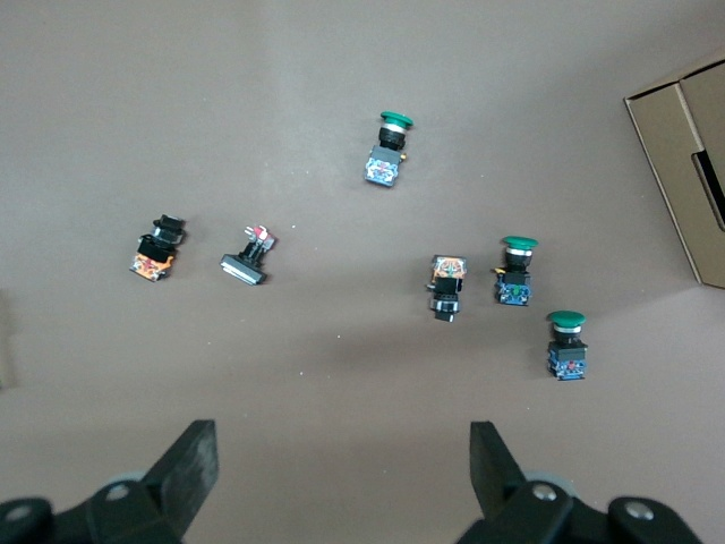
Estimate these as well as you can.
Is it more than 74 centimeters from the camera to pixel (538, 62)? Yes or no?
no

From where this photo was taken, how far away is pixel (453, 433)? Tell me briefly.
Estimated at 55.9 centimeters.

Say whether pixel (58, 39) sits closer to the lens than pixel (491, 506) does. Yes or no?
no

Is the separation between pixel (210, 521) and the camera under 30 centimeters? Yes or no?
no

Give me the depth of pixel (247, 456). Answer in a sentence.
The camera is 56.9 centimeters from pixel (247, 456).

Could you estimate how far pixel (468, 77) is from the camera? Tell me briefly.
Depth: 49.7 centimeters.

